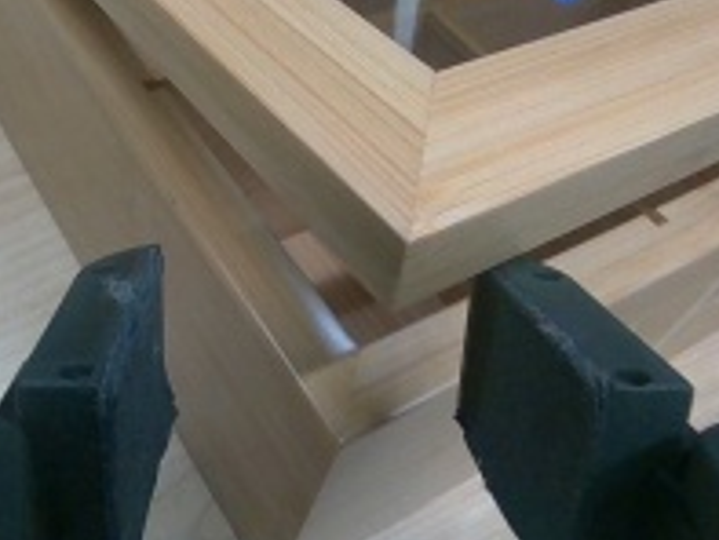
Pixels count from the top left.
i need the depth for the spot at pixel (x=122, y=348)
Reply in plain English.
Looking through the camera, the spot at pixel (x=122, y=348) is about 77 mm away.
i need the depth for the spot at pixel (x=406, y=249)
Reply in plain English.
Looking through the camera, the spot at pixel (x=406, y=249) is about 85 mm away.
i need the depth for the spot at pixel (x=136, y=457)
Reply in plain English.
Looking through the camera, the spot at pixel (x=136, y=457) is about 82 mm away.
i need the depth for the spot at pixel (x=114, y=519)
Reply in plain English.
Looking through the camera, the spot at pixel (x=114, y=519) is about 74 mm away.
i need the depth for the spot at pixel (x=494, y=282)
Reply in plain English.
Looking through the camera, the spot at pixel (x=494, y=282) is about 94 mm away.
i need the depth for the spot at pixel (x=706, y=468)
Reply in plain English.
Looking through the camera, the spot at pixel (x=706, y=468) is about 72 mm away.
